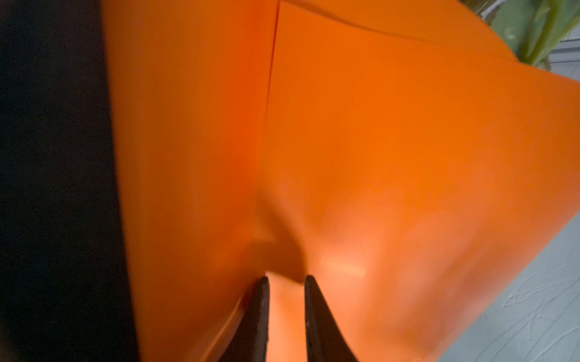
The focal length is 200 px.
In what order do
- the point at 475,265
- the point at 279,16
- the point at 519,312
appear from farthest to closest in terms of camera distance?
the point at 519,312 → the point at 475,265 → the point at 279,16

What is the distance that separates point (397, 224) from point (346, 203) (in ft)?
0.103

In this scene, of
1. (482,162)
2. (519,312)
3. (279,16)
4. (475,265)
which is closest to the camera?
(279,16)

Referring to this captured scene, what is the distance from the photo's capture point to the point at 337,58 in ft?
0.236

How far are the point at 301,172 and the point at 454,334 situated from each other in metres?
0.164

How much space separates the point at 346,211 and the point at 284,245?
0.034 m

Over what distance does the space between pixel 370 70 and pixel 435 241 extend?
0.299 ft

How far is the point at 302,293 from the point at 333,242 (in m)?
0.030

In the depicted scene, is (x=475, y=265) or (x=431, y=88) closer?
(x=431, y=88)

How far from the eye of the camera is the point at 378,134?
0.084 metres

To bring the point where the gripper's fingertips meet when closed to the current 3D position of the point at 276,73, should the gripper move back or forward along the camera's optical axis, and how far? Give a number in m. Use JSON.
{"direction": "back", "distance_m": 0.022}

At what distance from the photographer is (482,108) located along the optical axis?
8.4 cm

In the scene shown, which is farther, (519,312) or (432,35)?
(519,312)

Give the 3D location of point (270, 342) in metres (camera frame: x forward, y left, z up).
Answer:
(0.107, 0.009, -0.082)

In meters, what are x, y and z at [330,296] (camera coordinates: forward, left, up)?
(0.113, -0.024, -0.063)

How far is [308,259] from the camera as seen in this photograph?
104 mm

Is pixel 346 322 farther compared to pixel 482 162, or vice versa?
pixel 346 322

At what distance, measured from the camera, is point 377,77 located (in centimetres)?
7.6

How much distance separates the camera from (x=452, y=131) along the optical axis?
0.086 metres

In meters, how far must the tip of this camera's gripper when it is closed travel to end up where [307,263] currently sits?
0.017

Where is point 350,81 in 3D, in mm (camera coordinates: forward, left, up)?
(75, -23, 32)

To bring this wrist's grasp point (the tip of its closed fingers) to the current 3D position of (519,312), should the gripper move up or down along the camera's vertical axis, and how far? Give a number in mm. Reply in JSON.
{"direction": "down", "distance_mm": 209}

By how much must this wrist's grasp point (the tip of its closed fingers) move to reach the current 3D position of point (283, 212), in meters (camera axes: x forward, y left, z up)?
(0.000, 0.001, 0.035)

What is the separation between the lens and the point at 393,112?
0.267 ft

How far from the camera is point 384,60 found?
0.245 ft

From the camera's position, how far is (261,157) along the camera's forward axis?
0.276 ft
